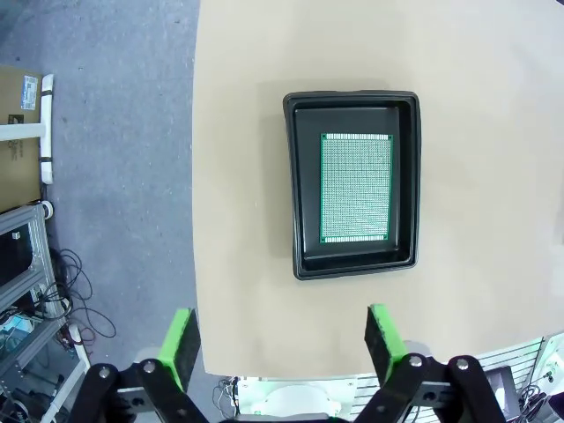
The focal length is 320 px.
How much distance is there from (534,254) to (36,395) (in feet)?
8.76

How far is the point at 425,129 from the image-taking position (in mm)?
325

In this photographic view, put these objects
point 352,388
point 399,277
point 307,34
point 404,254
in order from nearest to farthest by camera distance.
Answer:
point 307,34, point 404,254, point 399,277, point 352,388

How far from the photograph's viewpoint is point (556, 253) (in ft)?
1.24

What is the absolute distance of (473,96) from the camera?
316 mm

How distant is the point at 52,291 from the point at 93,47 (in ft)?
3.58

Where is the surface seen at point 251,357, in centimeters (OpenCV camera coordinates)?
(-4.1, 18.8, 39.0)

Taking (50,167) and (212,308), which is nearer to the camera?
(212,308)

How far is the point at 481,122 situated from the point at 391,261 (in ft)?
0.67

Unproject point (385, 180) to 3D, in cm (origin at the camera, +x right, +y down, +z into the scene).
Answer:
(11.3, -3.9, 33.6)

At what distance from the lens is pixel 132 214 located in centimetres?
122.9

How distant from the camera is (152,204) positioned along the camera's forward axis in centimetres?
122.1

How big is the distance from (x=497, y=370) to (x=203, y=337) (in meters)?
0.73

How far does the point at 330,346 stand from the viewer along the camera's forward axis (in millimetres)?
391

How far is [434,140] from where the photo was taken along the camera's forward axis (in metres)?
0.33

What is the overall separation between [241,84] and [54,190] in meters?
1.33

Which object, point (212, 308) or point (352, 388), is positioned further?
point (352, 388)

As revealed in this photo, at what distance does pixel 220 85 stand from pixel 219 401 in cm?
168.6

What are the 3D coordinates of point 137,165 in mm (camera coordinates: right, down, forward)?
(-584, -201, 1178)

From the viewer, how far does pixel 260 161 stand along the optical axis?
32.7cm

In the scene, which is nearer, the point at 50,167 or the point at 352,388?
the point at 352,388

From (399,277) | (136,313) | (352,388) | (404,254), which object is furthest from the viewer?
(136,313)

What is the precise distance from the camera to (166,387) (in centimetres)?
8.9
